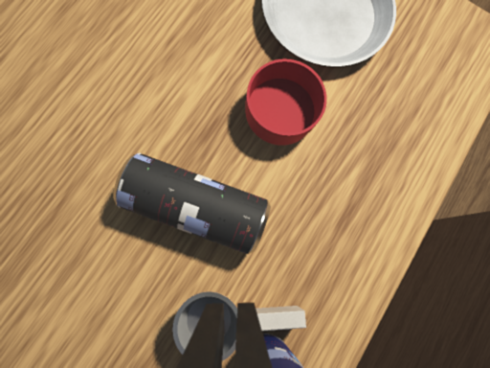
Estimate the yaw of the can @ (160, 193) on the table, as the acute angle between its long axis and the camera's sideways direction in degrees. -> 20
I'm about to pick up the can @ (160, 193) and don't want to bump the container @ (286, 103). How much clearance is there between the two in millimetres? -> 60
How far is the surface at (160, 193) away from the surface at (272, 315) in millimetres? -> 143
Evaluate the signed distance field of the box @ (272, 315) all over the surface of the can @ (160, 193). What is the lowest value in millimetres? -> 50
